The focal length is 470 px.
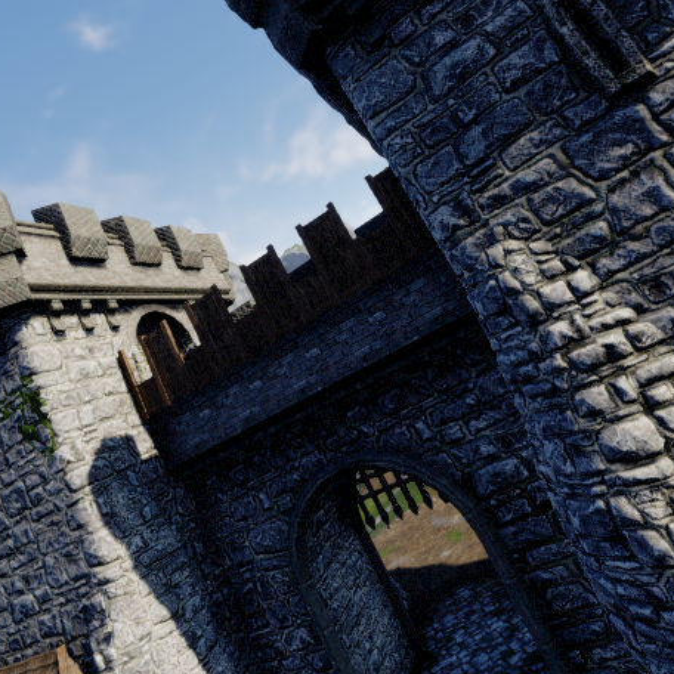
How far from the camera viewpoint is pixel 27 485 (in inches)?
471

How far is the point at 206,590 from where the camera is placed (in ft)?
43.0

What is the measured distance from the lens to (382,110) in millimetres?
7984

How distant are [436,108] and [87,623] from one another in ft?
44.5

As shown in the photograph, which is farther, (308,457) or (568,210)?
(308,457)

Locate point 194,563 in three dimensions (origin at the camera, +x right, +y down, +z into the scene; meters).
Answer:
(-3.96, 6.11, 13.16)

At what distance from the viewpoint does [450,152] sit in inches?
302

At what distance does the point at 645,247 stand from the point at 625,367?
66.2 inches

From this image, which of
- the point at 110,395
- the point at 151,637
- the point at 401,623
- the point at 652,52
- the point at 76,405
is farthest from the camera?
the point at 401,623

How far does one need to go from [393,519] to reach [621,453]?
2589cm

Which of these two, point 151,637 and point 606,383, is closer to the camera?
point 606,383

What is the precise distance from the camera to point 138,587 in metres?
11.3

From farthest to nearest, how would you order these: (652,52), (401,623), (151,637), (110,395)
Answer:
(401,623), (110,395), (151,637), (652,52)

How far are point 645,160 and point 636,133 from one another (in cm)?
40

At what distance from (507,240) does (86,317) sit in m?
11.8

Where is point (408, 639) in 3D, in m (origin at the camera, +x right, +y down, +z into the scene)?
(2.13, 9.43, 16.17)

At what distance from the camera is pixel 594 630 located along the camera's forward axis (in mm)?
10714

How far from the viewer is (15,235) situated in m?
11.5

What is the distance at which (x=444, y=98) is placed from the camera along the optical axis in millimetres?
7628

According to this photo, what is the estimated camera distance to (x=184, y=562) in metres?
12.6

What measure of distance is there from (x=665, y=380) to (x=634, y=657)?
160 inches

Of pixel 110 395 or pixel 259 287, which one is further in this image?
pixel 110 395

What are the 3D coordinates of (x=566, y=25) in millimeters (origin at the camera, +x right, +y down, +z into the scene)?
(3310, -4554, 6862)
